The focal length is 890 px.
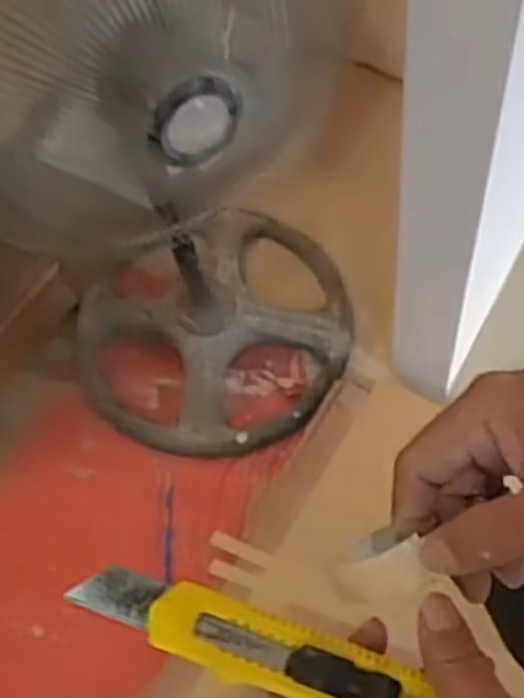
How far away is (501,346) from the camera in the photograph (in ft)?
5.869

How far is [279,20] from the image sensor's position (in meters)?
0.951

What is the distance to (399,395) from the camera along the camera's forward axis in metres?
1.539

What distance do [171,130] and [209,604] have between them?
695mm

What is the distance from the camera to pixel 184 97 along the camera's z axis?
92.5 centimetres

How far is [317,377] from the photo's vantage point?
1.644 metres

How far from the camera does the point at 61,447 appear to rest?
1644 millimetres

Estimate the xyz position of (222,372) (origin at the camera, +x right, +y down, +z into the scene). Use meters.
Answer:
(-0.066, 0.049, 1.663)

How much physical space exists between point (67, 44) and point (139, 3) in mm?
121

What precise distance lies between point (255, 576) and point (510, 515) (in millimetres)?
1118

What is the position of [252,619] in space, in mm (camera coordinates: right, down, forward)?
(-3, 98, 314)

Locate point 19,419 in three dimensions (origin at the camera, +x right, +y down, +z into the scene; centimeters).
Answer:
(-41.1, 13.0, 161.2)

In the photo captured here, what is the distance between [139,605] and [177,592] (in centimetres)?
1.3

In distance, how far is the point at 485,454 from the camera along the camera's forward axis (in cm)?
33.1

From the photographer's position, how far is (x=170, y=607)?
0.308 m

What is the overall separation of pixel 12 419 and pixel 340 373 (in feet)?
1.897

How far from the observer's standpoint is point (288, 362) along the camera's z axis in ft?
5.405
